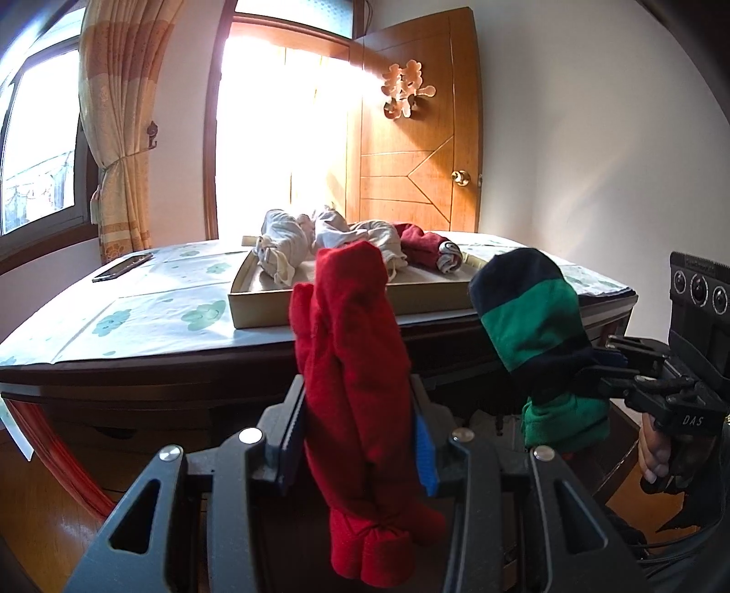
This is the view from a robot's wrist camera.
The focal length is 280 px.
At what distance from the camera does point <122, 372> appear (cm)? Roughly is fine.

16 centimetres

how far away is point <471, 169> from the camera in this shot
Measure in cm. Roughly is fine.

96 centimetres

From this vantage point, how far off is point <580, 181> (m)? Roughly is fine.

0.71 metres

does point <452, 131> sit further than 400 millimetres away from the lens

yes

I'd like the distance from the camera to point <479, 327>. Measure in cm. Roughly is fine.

24 centimetres

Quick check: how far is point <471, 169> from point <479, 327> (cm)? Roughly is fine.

100 centimetres

